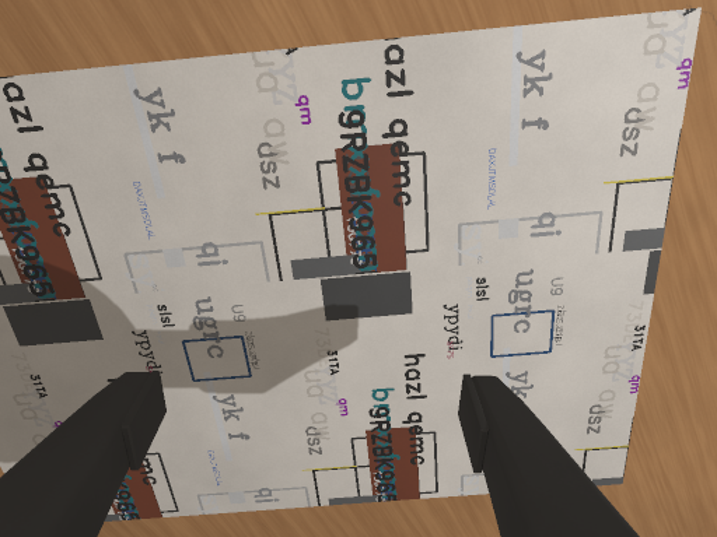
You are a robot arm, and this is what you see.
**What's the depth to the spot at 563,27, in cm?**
16.9 centimeters or so.

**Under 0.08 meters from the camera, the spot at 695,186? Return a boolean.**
false

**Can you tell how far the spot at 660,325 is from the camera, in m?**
It's about 0.216 meters away.

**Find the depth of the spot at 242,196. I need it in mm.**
191 millimeters, roughly.

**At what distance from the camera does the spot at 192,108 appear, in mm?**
The spot at 192,108 sits about 178 millimeters away.

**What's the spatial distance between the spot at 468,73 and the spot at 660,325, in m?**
I'd say 0.133 meters.

